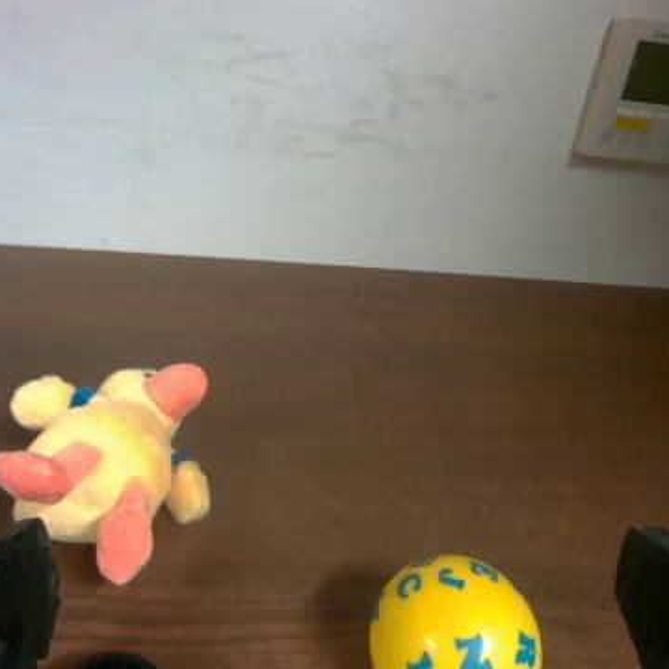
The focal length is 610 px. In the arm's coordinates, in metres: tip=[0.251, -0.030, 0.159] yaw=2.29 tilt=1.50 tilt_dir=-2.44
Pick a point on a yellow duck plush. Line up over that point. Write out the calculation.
Yellow duck plush: pixel (99, 471)
Spot straight below the gripper: below the picture
Gap right in the picture ≈ -0.095 m
Gap up in the picture ≈ 0.136 m
Picture right, in the arm's axes = (cos(yaw), sin(yaw)) = (cos(2.29), sin(2.29)) = (-0.659, 0.752)
Picture up, in the arm's axes = (-sin(yaw), cos(yaw)) = (-0.752, -0.659)
Move = gap right * picture right + gap up * picture up = -0.095 * (-0.659, 0.752) + 0.136 * (-0.752, -0.659) = (-0.040, -0.161) m
Target = tip + move = (0.251, -0.030) + (-0.040, -0.161) = (0.211, -0.191) m
Length of the move = sqrt((-0.040)^2 + (-0.161)^2) = 0.166 m
Lined up before the move (within 0.02 m)? 0.166 >= 0.02, so no
